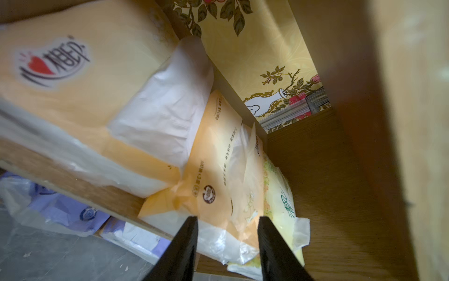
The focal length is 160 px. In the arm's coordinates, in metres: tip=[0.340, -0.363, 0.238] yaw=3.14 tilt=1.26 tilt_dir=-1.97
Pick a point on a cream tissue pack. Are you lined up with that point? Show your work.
Cream tissue pack: pixel (213, 158)
Where the gripper would land if lowered vertically: (210, 227)
Offset right in the picture ≈ -0.004 m
Offset up in the picture ≈ 0.043 m
Picture right, in the arm's axes = (cos(yaw), sin(yaw)) = (cos(3.14), sin(3.14)) = (-1.000, 0.002)
Picture up, in the arm's axes = (-sin(yaw), cos(yaw)) = (-0.002, -1.000)
Move = offset right × picture right + offset up × picture up = -0.004 × (-1.000, 0.002) + 0.043 × (-0.002, -1.000) = (0.004, -0.043) m
Goal = tip + move = (0.340, -0.363) + (0.004, -0.043) = (0.344, -0.406) m
Distance to move = √(0.004² + (-0.043)²) = 0.043 m
Lined up (within 0.02 m)? 0.043 ≥ 0.02, so no
